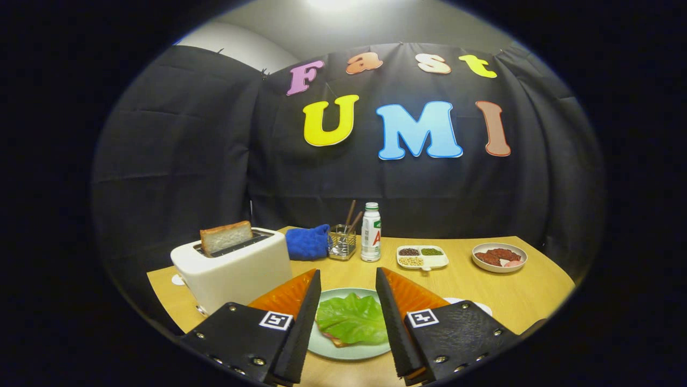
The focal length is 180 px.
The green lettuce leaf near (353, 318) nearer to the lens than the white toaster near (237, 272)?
No.
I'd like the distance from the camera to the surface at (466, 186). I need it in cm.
61.2 cm.
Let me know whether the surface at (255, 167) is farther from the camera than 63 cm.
Yes.
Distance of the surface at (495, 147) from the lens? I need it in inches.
21.4 in.
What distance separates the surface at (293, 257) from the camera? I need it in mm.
493 mm.
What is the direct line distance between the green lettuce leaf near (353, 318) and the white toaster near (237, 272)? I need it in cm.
19.9 cm.
